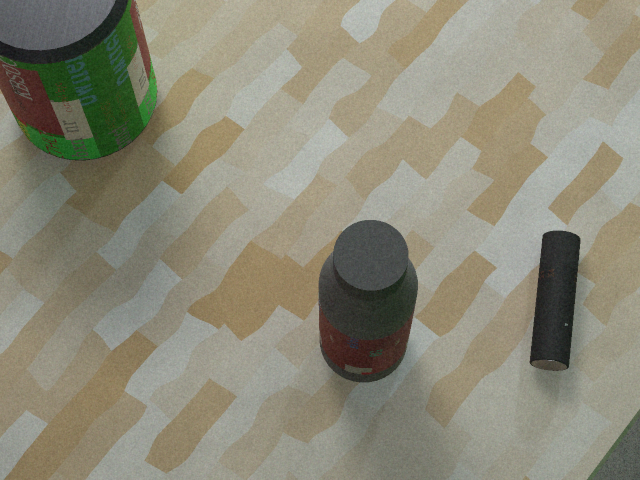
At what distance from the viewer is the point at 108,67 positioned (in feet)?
1.98

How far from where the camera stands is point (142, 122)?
26.45 inches

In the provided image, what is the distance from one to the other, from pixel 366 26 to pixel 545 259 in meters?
0.16

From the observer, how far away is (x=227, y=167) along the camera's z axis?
675 millimetres

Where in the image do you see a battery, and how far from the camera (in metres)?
(555, 301), 0.630 metres

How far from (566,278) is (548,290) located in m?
0.01

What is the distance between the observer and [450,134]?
68.1 centimetres

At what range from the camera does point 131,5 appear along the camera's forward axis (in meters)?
0.60

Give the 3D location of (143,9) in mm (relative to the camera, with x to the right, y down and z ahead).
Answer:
(-93, -122, 708)

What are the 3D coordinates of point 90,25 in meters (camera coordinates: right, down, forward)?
(-0.099, -0.093, 0.579)

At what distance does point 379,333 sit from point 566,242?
12.7 centimetres

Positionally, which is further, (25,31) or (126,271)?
(126,271)

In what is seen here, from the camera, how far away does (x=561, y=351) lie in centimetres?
62.2

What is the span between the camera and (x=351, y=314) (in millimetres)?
552

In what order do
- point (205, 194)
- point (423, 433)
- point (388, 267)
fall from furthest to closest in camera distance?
point (205, 194) > point (423, 433) > point (388, 267)

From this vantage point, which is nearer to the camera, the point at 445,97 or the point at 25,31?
the point at 25,31

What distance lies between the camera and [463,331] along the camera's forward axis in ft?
2.11

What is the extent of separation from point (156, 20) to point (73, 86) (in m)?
0.12
